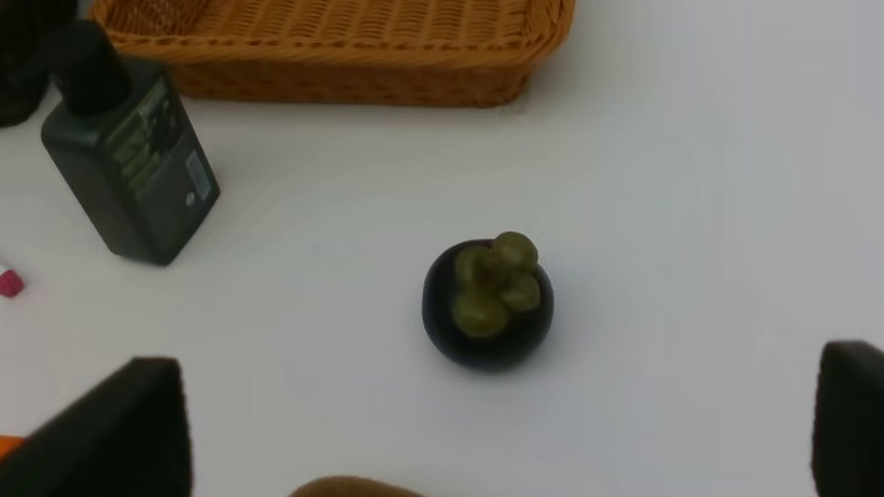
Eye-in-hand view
Is the dark bottle beyond where the jaws end up after a 54 cm advance along their pointing direction? Answer: Nope
Before grasping the dark bottle, should you move the gripper right? Answer: Nope
if the hand moves 40 cm straight ahead, does it still fall short of the mangosteen Answer: Nope
